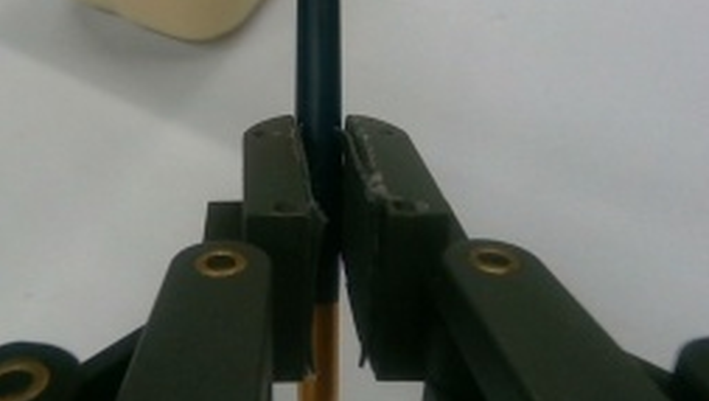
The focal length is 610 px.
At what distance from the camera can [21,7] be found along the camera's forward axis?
22.5cm

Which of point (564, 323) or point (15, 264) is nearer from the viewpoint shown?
point (564, 323)

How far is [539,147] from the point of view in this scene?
0.673ft

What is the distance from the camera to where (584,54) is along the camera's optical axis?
0.743 feet

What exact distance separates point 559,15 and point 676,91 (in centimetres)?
4.8

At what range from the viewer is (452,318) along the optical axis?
7.5cm

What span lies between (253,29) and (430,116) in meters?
0.074

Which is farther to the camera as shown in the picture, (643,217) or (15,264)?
(643,217)

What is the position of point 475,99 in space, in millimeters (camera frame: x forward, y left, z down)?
(214, -40, -35)

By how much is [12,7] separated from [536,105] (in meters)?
0.202

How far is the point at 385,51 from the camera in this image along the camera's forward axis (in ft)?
0.732

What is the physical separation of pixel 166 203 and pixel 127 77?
56 mm

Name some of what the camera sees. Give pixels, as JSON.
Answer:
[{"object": "dark pencil", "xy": [320, 21]}]

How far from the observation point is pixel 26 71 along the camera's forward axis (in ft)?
0.689

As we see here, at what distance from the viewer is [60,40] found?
218 mm

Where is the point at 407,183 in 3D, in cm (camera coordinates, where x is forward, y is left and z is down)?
(8.8, -0.7, -0.2)

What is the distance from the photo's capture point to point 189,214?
18.5 centimetres

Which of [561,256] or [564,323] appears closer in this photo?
[564,323]
